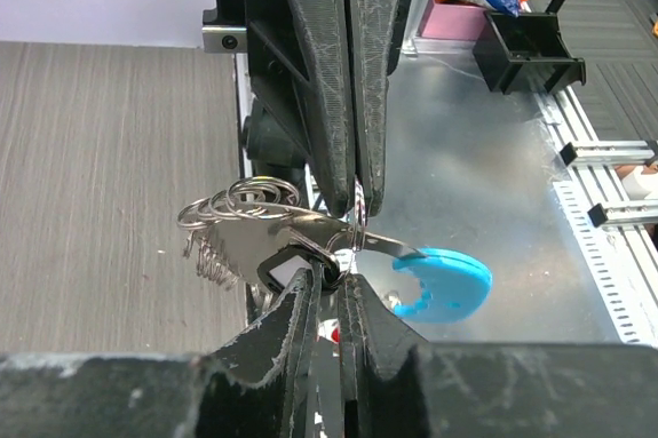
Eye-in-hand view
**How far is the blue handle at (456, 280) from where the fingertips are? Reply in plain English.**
Straight-line range from the fingertips to the blue handle at (456, 280): 1.8 inches.

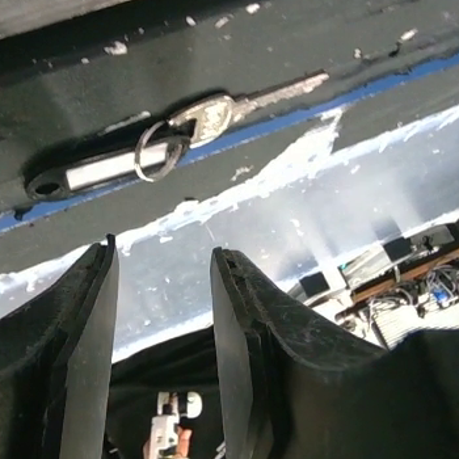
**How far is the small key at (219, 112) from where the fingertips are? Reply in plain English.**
Straight-line range from the fingertips to the small key at (219, 112): 1.7 inches.

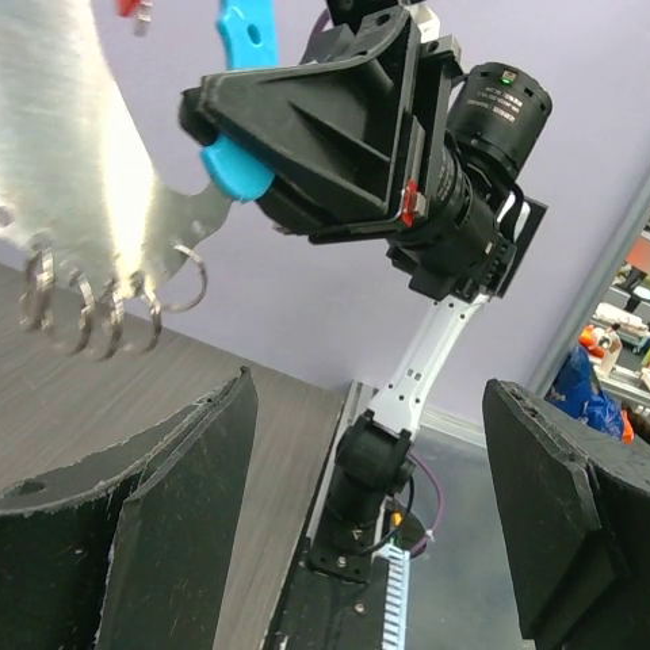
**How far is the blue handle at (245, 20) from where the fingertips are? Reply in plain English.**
Straight-line range from the fingertips to the blue handle at (245, 20): 5.3 inches.

